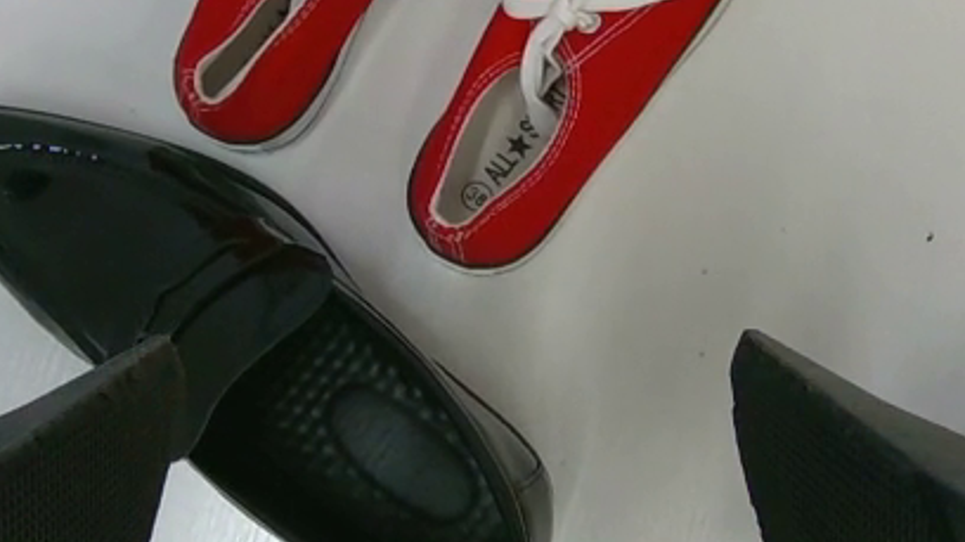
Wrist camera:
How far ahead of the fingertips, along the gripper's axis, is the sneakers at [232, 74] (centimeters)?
I'd say 20.6 cm.
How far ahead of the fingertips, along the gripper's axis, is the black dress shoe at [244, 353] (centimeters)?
I'd say 8.3 cm.
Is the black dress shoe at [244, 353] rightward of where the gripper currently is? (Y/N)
N
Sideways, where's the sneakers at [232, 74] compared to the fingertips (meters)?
0.088 m left or so.
